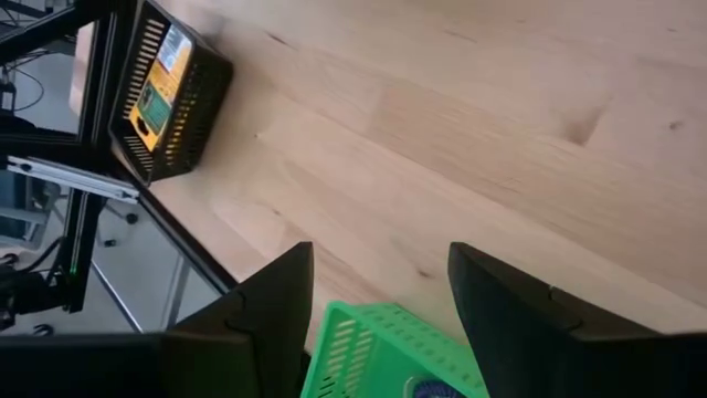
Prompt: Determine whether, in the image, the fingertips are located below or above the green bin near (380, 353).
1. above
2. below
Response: 1

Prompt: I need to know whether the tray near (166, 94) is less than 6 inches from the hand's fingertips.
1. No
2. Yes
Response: 1

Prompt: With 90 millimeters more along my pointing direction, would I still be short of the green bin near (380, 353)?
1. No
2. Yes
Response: 2

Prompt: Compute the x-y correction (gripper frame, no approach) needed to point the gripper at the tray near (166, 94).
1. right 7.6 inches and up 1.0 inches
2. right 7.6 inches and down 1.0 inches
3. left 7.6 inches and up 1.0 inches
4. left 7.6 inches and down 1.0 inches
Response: 3

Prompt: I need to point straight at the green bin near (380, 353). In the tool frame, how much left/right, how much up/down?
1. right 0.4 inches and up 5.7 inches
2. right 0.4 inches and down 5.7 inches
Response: 2

